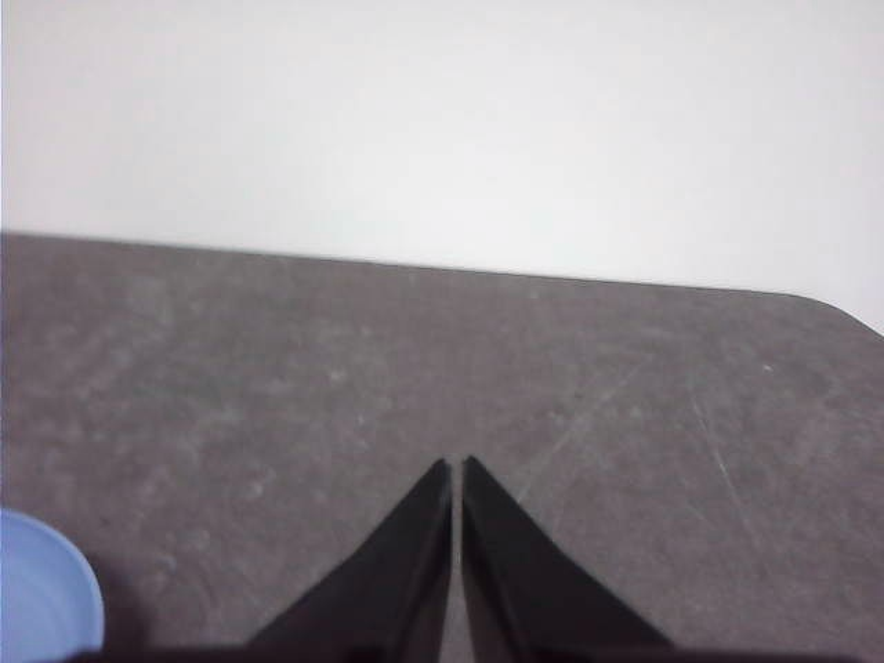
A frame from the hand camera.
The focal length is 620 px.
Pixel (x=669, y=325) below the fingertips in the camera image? no
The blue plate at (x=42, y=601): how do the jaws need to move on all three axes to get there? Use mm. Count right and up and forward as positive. [-171, -127, +96]
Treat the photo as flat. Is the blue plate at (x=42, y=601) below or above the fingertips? below
